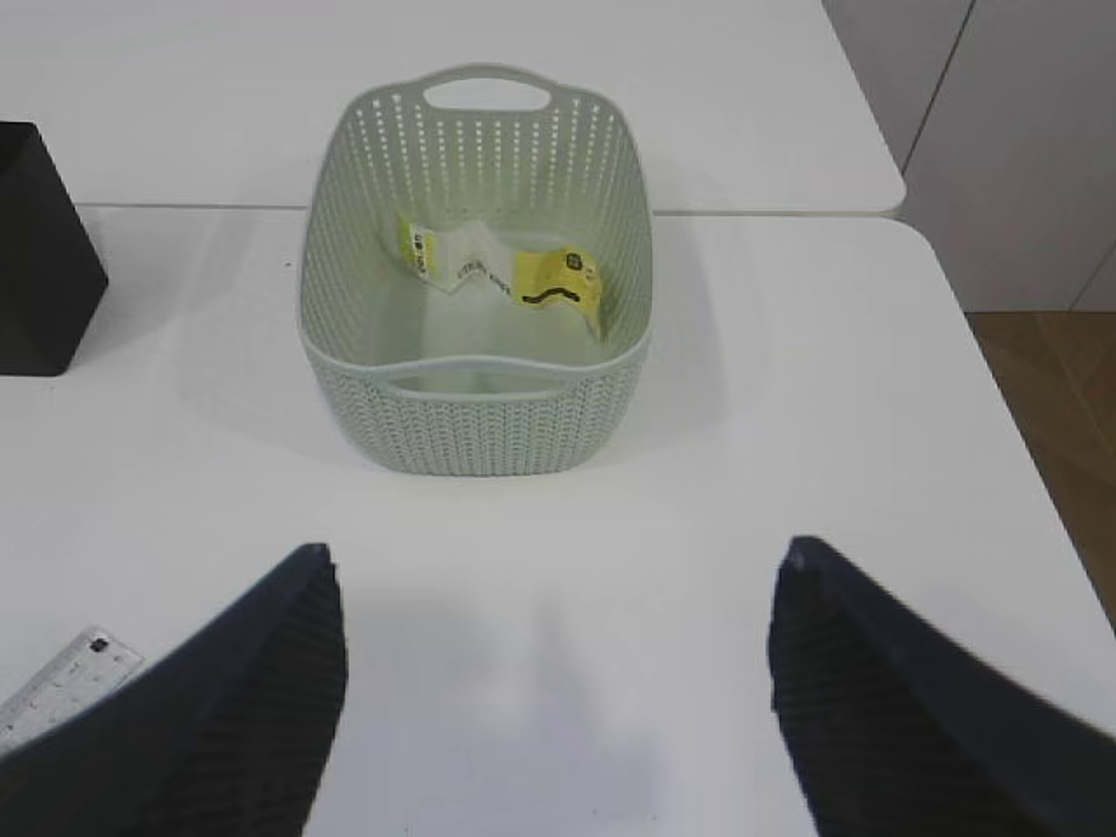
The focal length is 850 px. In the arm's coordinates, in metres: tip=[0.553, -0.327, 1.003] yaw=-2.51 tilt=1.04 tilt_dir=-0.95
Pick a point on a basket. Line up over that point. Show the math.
Basket: at (480, 401)
Where the gripper would land: (531, 829)
Error right in the picture ≈ -0.022 m
Error up in the picture ≈ 0.146 m
Picture right, in the arm's axes = (cos(yaw), sin(yaw)) = (cos(-2.51), sin(-2.51)) = (-0.807, -0.590)
Picture up, in the arm's axes = (-sin(yaw), cos(yaw)) = (0.590, -0.807)
Move = error right · picture right + error up · picture up = -0.022 · (-0.807, -0.590) + 0.146 · (0.590, -0.807) = (0.104, -0.105) m
Target = tip + move = (0.553, -0.327) + (0.104, -0.105) = (0.657, -0.432) m
Length of the move = √(0.104² + (-0.105)²) = 0.148 m
Lined up before moving (within 0.02 m)? 0.148 ≥ 0.02, so no
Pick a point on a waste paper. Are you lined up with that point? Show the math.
Waste paper: at (558, 285)
Where the gripper would land: (531, 829)
Error right in the picture ≈ 0.015 m
Error up in the picture ≈ 0.271 m
Picture right, in the arm's axes = (cos(yaw), sin(yaw)) = (cos(-2.51), sin(-2.51)) = (-0.807, -0.590)
Picture up, in the arm's axes = (-sin(yaw), cos(yaw)) = (0.590, -0.807)
Move = error right · picture right + error up · picture up = 0.015 · (-0.807, -0.590) + 0.271 · (0.590, -0.807) = (0.148, -0.228) m
Target = tip + move = (0.553, -0.327) + (0.148, -0.228) = (0.701, -0.555) m
Length of the move = √(0.148² + (-0.228)²) = 0.272 m
Lined up (within 0.02 m)? 0.272 ≥ 0.02, so no
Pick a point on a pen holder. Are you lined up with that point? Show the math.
Pen holder: at (44, 244)
Where the gripper would land: (531, 829)
Error right in the picture ≈ -0.236 m
Error up in the picture ≈ 0.251 m
Picture right, in the arm's axes = (cos(yaw), sin(yaw)) = (cos(-2.51), sin(-2.51)) = (-0.807, -0.590)
Picture up, in the arm's axes = (-sin(yaw), cos(yaw)) = (0.590, -0.807)
Move = error right · picture right + error up · picture up = -0.236 · (-0.807, -0.590) + 0.251 · (0.590, -0.807) = (0.339, -0.063) m
Target = tip + move = (0.553, -0.327) + (0.339, -0.063) = (0.892, -0.390) m
Length of the move = √(0.339² + (-0.063)²) = 0.345 m
Lined up (within 0.02 m)? 0.345 ≥ 0.02, so no
